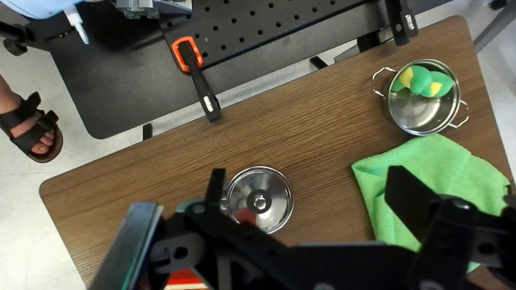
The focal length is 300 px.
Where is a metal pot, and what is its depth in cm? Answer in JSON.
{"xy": [421, 114], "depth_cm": 38.0}
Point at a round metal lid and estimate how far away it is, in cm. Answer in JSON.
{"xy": [259, 204], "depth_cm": 39.0}
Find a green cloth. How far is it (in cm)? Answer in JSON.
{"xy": [459, 175], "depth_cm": 40.3}
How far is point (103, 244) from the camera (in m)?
0.41
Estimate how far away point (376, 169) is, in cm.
38.7
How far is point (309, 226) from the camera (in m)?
0.41
